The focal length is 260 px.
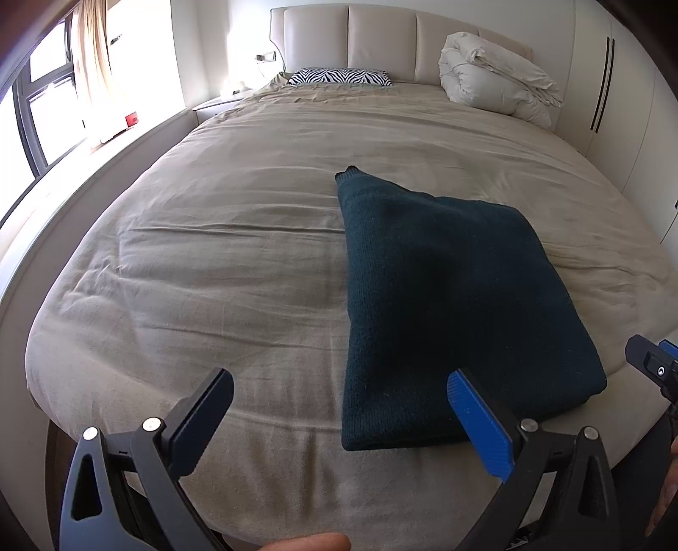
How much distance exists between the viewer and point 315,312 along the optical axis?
212 millimetres

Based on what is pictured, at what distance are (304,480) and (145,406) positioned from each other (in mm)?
136

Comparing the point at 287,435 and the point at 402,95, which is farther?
the point at 402,95

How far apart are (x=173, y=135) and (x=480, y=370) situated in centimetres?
217.7

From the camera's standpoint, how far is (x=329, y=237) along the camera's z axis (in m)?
0.27

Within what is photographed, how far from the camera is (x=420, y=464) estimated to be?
0.14 metres

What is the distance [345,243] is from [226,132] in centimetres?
59.4

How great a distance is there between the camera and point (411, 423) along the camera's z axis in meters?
0.12

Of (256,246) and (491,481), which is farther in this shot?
(256,246)

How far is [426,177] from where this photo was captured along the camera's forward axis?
1.188ft

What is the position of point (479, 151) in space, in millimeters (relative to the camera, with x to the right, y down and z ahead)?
(331, -331, 479)

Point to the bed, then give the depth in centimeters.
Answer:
(204, 254), 25.5 centimeters

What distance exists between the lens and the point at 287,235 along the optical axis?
26.9cm

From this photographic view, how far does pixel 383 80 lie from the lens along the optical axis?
1219 millimetres

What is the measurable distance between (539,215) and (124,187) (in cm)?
184.5

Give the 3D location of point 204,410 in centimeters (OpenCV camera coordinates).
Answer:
(-4.9, 4.3, 8.2)

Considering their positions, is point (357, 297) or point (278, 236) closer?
point (357, 297)

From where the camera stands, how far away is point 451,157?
42.7 centimetres
